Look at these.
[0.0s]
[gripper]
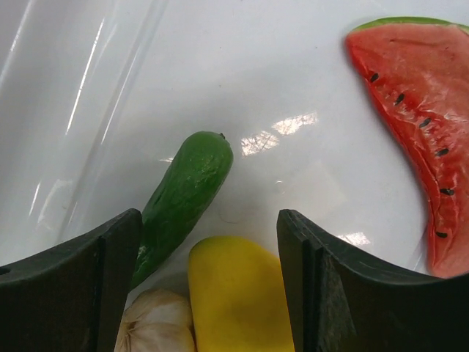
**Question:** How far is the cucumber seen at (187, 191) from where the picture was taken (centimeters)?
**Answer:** 14.9

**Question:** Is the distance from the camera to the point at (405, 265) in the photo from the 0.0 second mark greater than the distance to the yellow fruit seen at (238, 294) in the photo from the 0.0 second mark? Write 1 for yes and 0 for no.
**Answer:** 1

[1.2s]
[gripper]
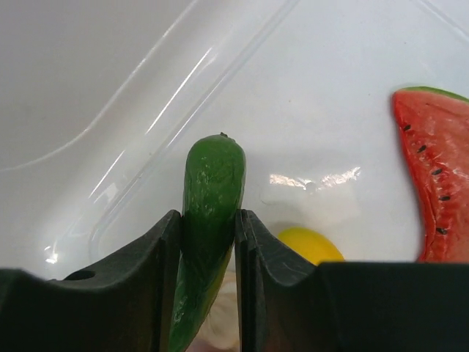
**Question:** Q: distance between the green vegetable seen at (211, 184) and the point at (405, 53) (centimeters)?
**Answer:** 18.4

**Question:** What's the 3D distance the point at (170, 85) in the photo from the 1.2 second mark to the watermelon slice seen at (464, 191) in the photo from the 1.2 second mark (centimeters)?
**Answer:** 21.3

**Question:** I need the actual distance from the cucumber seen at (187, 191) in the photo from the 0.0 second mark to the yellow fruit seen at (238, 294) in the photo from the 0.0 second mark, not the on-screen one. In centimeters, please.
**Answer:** 5.2

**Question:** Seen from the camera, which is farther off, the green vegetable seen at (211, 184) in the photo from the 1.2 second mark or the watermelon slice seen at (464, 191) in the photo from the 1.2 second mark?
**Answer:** watermelon slice

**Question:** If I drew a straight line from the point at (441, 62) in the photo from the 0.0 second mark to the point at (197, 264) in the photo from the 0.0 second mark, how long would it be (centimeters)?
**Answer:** 15.4

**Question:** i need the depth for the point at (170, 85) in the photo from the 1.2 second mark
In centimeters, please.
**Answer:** 23.8

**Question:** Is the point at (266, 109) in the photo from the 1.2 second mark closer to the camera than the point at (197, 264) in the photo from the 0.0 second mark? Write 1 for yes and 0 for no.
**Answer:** 0

